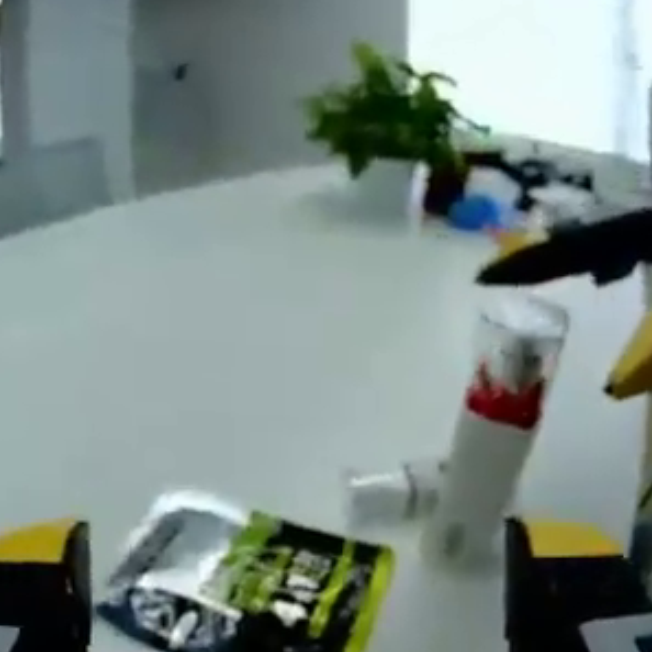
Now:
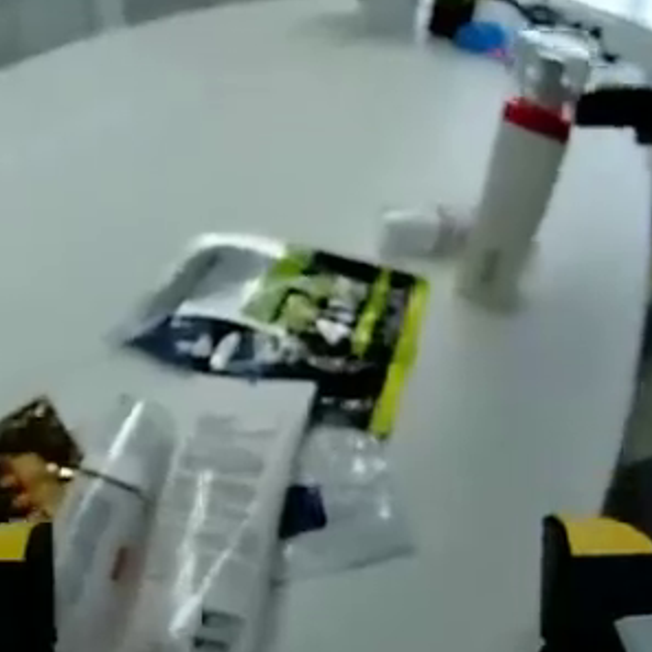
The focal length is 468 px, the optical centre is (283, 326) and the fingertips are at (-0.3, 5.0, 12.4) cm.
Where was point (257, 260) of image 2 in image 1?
[221, 528]
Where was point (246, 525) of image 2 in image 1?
out of view
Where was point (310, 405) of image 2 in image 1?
out of view
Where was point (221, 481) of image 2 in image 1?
out of view
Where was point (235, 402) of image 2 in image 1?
out of view
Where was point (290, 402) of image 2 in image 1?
out of view
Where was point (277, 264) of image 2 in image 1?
[241, 533]
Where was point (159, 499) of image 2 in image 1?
out of view
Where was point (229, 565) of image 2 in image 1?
out of view
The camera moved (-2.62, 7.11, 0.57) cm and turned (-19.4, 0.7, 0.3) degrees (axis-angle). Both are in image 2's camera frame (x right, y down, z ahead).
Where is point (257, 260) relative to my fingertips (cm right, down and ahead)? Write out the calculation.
In image 1: (221, 528)
Lens distortion: too large to triangulate
Depth by eye: about 29.5 cm
Right of the camera = (x - centre x) * depth / focal length = (257 - 283) * 29.5 / 468 = -1.6 cm
Down from the camera = (y - centre y) * depth / focal length = (260 - 326) * 29.5 / 468 = -4.2 cm
From the fingertips = (right, down, depth) - fingertips = (-1.6, -4.2, 29.5) - (-0.3, 5.0, 12.4) = (-1.3, -9.2, 17.1) cm
Between the fingers? no
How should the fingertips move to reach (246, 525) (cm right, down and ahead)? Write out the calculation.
In image 1: out of view, so can't triangulate
Depth by eye: about 16.2 cm
Right of the camera: about -1.3 cm
Down from the camera: about 7.4 cm
From the fingertips = (right, down, depth) - fingertips = (-1.3, 7.4, 16.2) - (-0.3, 5.0, 12.4) = (-1.0, 2.4, 3.8) cm
Between the fingers? no
